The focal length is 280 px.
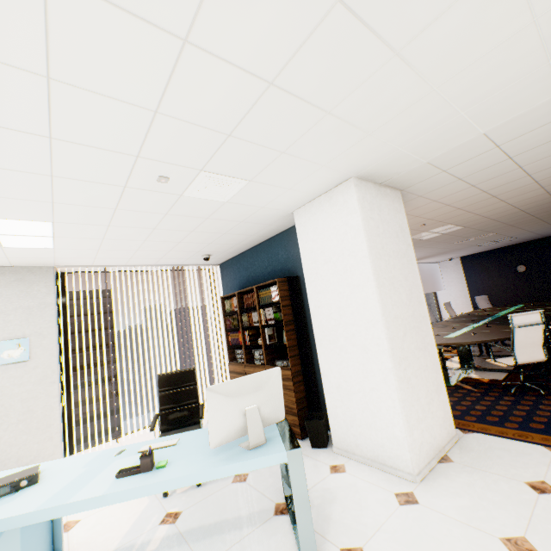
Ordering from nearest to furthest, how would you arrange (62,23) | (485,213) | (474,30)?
(62,23) < (474,30) < (485,213)

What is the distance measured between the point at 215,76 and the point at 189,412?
3575 millimetres

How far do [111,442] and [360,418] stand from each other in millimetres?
4253

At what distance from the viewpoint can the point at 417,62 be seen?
63.0 inches

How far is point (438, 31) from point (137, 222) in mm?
3125

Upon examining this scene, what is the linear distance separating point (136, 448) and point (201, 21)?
9.83 feet

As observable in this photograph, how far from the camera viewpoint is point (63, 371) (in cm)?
456

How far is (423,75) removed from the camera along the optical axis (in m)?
1.70

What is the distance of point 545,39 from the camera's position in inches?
62.1

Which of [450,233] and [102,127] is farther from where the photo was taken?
[450,233]

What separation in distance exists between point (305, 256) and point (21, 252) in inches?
146

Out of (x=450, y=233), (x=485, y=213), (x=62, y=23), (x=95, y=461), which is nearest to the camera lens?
(x=62, y=23)

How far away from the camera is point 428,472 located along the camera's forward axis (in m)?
2.63

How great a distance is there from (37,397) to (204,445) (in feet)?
11.1

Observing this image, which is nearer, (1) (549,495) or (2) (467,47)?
(2) (467,47)

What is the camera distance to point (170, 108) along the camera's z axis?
65.2 inches

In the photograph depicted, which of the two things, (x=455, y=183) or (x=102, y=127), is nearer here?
(x=102, y=127)

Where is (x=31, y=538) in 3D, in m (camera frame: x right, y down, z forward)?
(-1.86, 2.00, 2.10)

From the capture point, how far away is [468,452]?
9.33 feet

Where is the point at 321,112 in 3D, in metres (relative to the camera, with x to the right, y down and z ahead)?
(0.32, -1.12, 1.89)

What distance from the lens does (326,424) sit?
11.6 ft

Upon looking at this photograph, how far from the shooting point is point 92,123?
5.49ft

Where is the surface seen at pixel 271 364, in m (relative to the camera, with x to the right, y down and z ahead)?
(-0.06, 1.36, 4.21)
